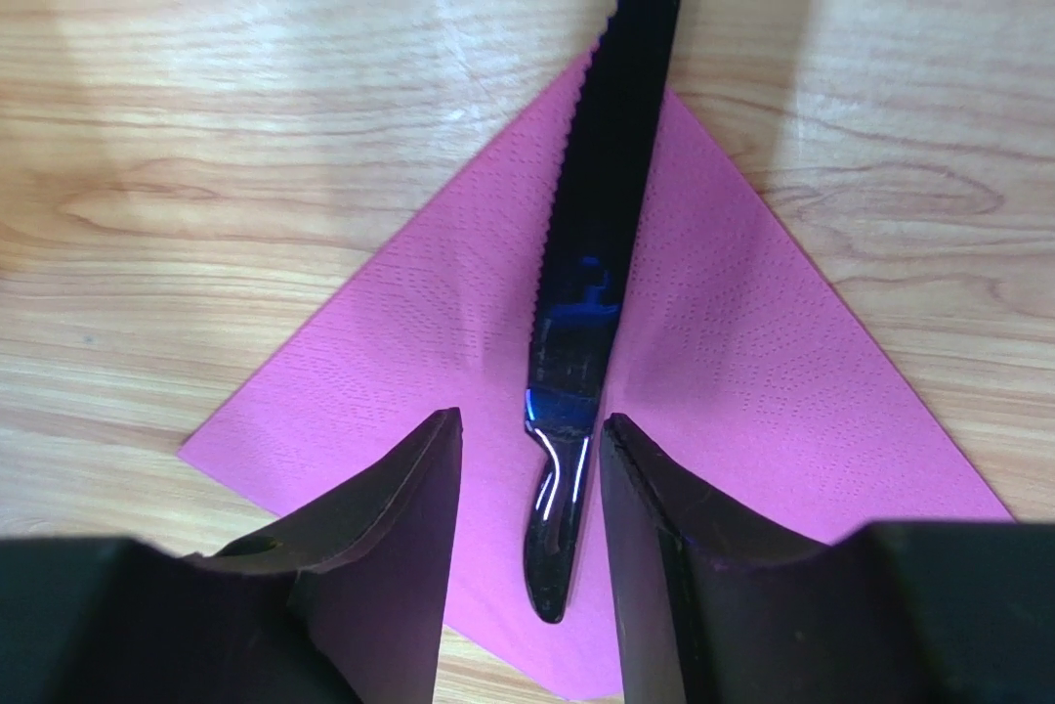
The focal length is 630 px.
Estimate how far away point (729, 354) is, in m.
0.14
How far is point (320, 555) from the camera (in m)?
0.07
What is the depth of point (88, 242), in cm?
16.3
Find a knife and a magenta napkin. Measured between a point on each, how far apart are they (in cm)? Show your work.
Knife: at (600, 192), depth ≈ 12.1 cm
Magenta napkin: at (756, 382), depth ≈ 14.7 cm
Offset across the image ≈ 5.5 cm
Depth offset = 14.7 − 12.1 = 2.6 cm
Straight-line distance = √(offset across the image² + depth offset²) = √(5.5² + 2.6²) = 6.1 cm
